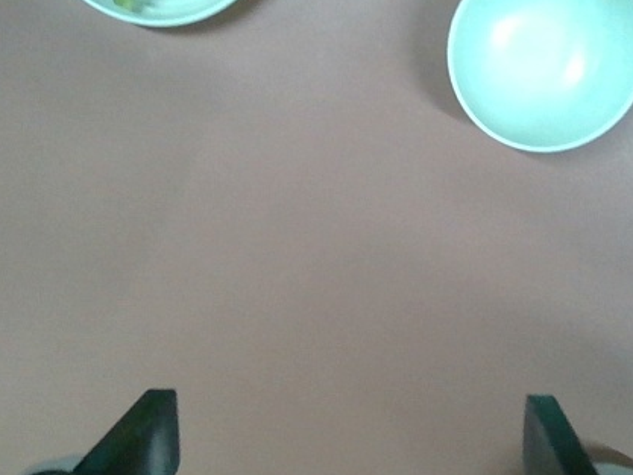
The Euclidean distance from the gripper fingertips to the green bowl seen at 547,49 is 0.35 m.
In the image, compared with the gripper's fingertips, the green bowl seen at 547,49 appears higher.
